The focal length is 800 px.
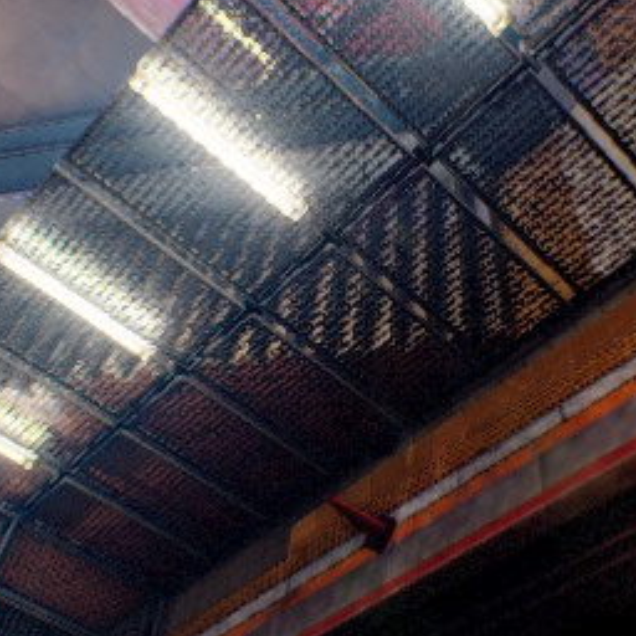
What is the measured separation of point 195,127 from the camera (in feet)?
24.5

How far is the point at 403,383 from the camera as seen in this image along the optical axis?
9198mm

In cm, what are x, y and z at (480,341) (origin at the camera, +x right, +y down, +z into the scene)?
(186, 27, 871)

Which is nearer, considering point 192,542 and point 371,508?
point 371,508

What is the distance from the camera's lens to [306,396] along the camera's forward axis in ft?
31.1

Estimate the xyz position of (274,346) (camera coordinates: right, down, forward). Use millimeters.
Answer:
(-462, 348, 9682)

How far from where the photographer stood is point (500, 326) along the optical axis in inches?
351

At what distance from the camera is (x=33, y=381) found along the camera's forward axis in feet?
34.4

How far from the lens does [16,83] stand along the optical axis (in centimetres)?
1695

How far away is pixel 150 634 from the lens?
1177 centimetres

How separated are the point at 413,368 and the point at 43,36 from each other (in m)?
11.4

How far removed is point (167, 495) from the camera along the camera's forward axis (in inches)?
441

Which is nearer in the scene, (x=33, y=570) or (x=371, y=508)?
(x=371, y=508)

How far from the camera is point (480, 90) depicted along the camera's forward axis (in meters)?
7.04

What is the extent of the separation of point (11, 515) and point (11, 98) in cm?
944

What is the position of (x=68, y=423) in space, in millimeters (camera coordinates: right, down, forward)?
(-3105, 1352, 10561)

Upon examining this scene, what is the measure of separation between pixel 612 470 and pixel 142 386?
18.9ft

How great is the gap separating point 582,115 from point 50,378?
7934 mm

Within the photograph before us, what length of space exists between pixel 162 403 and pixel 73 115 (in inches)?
370

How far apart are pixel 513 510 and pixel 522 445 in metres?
0.72
